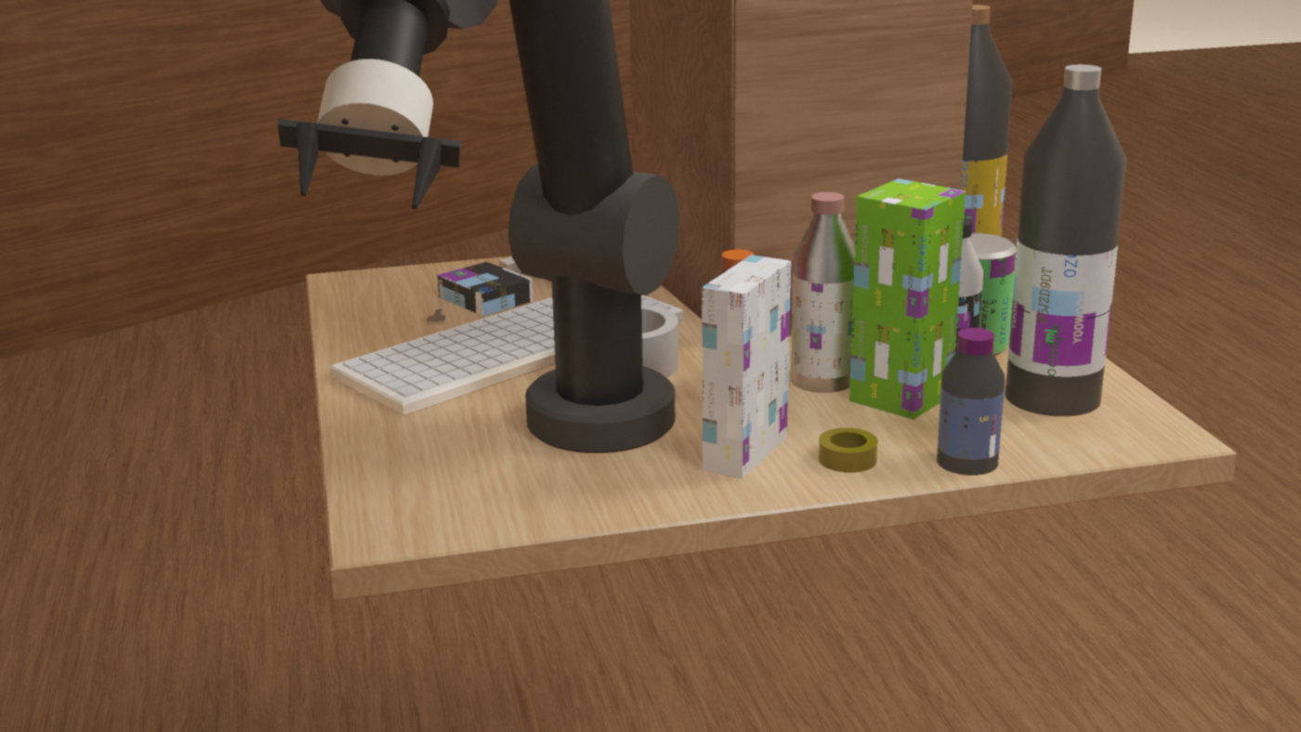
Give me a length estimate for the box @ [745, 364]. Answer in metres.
Approximately 0.19 m.

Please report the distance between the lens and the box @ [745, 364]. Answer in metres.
Approximately 1.25 m.

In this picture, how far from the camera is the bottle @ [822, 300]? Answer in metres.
Approximately 1.42 m.

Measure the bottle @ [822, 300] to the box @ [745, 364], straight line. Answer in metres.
Approximately 0.19 m.

